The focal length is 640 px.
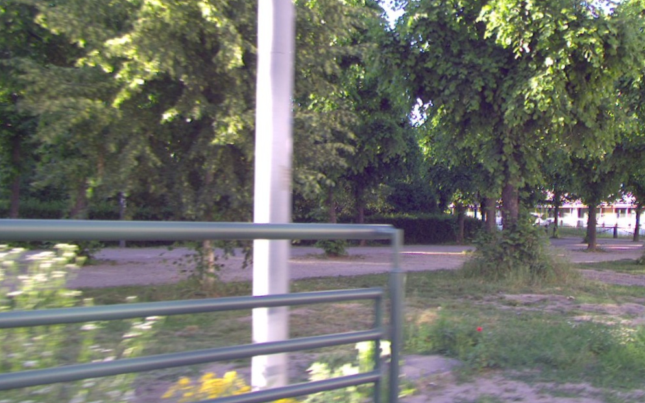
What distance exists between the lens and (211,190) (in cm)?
938

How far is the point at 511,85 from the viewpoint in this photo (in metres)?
12.6

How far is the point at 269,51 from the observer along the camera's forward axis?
338cm

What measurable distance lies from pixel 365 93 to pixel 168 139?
10.2 meters

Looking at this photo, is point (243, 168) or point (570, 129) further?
point (570, 129)

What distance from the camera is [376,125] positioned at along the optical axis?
1876 centimetres

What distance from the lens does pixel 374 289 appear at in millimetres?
10596

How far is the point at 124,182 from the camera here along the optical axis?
8840mm

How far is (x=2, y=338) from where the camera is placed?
6443 millimetres

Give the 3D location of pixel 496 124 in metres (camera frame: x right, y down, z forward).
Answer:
(3.85, -1.64, 13.98)

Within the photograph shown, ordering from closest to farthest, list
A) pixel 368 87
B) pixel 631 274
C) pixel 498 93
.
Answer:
pixel 498 93, pixel 631 274, pixel 368 87

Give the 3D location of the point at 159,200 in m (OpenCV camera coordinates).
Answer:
(-2.42, 0.00, 9.97)

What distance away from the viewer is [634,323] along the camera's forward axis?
24.6 feet

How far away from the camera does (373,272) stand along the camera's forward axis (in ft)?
45.8

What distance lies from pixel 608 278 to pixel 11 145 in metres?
18.2

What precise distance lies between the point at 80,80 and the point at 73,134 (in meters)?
2.07

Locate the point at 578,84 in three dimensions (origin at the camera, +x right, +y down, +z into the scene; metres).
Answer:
(5.10, -2.25, 12.46)

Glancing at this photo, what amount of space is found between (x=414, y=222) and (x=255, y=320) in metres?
30.2

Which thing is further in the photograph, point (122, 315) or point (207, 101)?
point (207, 101)

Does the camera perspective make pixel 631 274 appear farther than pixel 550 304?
Yes

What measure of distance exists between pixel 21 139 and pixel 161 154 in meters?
13.7

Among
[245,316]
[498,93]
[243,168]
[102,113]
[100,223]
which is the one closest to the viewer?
[100,223]

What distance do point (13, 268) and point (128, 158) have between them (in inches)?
284
